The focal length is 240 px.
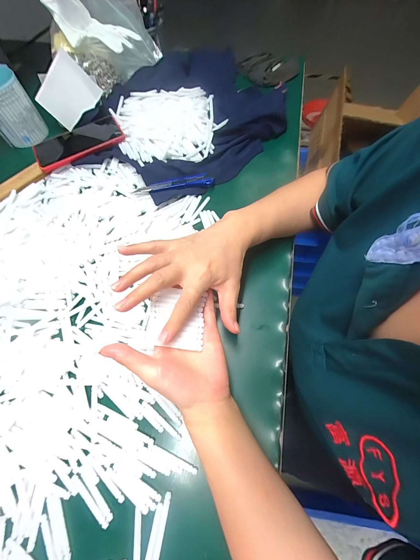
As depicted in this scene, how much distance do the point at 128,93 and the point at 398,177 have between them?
0.54 meters

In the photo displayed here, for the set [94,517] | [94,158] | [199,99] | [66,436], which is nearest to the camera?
[94,517]

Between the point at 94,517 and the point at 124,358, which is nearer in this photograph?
the point at 124,358

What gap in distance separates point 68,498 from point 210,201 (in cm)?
42.8

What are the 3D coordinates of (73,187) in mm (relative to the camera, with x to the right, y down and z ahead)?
(-248, -169, 441)

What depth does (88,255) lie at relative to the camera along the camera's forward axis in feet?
1.22

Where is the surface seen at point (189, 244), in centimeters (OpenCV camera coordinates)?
(-2.3, -4.2, 28.3)

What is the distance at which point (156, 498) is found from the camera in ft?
0.81

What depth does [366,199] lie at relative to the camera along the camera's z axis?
239 millimetres

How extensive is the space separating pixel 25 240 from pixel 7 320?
5.05 inches

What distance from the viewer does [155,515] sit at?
242mm

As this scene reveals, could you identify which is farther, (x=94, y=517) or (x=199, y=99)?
(x=199, y=99)

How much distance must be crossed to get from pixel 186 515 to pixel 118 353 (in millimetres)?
178

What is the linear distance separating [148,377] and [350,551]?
863 mm

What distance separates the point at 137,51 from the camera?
48.4 centimetres

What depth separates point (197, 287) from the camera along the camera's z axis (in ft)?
0.84

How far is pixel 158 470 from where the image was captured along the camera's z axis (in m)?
0.26

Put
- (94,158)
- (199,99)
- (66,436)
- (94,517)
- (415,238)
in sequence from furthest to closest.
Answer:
1. (199,99)
2. (94,158)
3. (66,436)
4. (94,517)
5. (415,238)

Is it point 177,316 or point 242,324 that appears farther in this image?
point 242,324

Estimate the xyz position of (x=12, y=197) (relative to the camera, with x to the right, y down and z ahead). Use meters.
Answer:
(-0.344, -0.143, 0.423)

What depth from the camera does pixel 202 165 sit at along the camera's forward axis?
1.478 ft

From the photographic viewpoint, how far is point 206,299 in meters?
0.29

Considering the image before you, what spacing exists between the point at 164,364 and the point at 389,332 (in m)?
0.20
